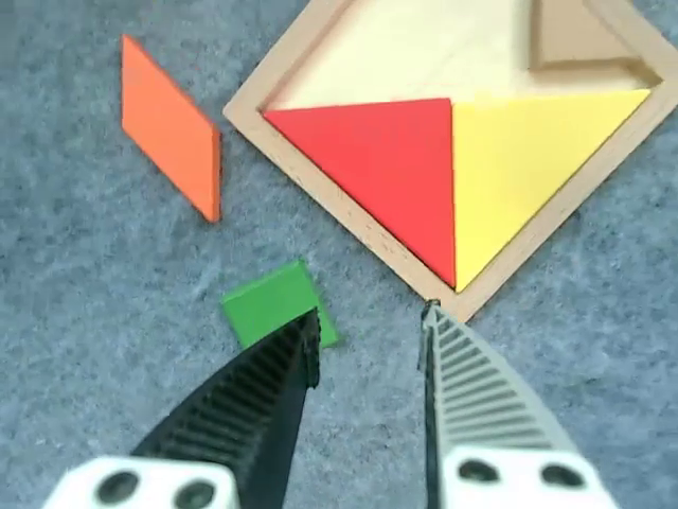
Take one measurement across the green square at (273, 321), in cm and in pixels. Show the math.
Physical size ≈ 3.7 cm
Opposite edges: (238, 338), (321, 299)
Size in pixels = sqrt((321 - 238)^2 + (338 - 299)^2) = 92 px
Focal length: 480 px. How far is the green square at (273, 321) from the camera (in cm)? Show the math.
Depth = focal length * physical size / size in pixels = 480 * 3.7 / 92 = 19.3 cm
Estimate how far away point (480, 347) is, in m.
0.105
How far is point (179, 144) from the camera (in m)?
0.180
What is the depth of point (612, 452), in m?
0.192
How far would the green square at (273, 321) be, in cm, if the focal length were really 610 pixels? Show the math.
Depth = focal length * physical size / size in pixels = 610 * 3.7 / 92 = 24.5 cm
